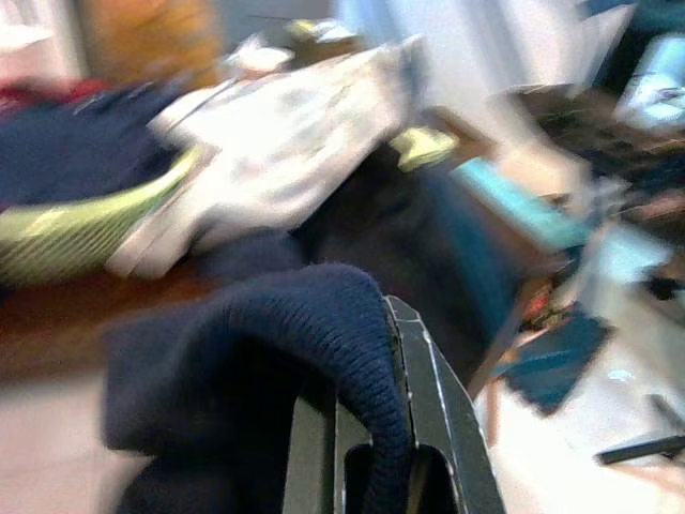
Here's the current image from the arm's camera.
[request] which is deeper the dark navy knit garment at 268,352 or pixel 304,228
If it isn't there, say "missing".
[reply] pixel 304,228
